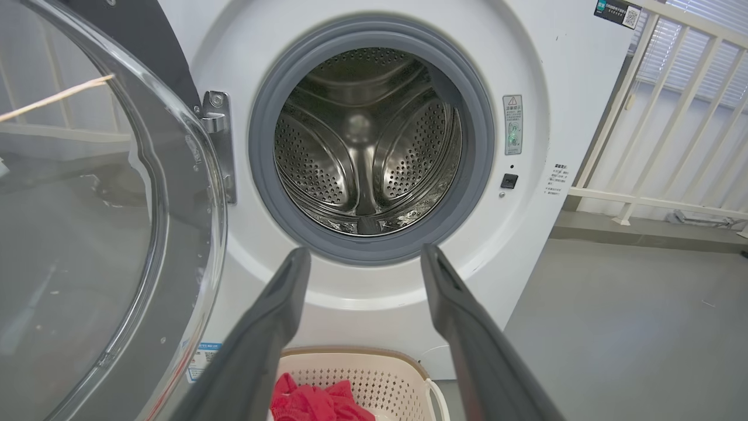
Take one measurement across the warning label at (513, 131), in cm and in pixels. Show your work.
Actual size ≈ 7.6 cm
Edge pixels: (512, 95), (515, 154)
Size in the image = √((515 - 512)² + (154 - 95)²) = 59 px
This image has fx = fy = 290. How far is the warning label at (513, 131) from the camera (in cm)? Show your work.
Distance from the camera = focal length · actual size / size in the image = 290 · 7.6 / 59 = 37.4 cm
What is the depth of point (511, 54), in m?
0.326
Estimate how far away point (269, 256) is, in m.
0.403
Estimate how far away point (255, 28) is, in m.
0.288
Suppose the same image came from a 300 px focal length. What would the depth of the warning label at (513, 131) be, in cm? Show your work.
Distance from the camera = focal length · actual size / size in the image = 300 · 7.6 / 59 = 38.6 cm
